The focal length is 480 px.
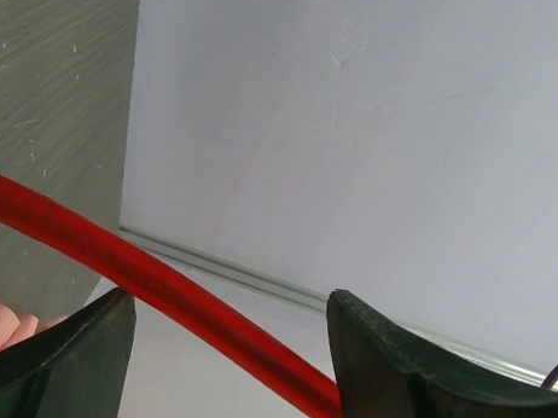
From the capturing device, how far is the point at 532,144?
2.196 ft

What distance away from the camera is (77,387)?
9.2 centimetres

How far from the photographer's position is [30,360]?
0.08m

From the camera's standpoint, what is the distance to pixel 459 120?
66.7 cm

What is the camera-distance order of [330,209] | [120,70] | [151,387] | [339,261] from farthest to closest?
[339,261]
[330,209]
[151,387]
[120,70]

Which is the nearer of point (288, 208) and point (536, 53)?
point (536, 53)

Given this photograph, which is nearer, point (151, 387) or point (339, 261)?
point (151, 387)

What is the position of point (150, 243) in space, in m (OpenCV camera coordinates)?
(-0.247, 0.066, 0.892)

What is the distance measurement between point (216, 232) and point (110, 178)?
243mm

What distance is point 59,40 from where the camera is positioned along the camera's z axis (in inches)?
16.64

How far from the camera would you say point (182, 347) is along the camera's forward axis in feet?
2.53

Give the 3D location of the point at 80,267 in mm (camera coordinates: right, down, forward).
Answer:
(-291, 85, 667)

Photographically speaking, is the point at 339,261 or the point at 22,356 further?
the point at 339,261

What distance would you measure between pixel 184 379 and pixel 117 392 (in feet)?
2.13

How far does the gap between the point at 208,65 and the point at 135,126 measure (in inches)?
6.52

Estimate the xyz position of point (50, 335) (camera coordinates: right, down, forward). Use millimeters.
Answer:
(-49, 27, 96)

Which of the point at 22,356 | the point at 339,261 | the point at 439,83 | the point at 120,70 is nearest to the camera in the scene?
the point at 22,356

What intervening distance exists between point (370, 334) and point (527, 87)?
0.62m

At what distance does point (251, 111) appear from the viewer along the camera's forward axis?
0.71 metres

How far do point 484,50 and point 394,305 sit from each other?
465 millimetres

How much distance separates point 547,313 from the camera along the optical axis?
836 millimetres

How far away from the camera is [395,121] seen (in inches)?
26.91

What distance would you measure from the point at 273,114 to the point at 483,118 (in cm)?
28.3
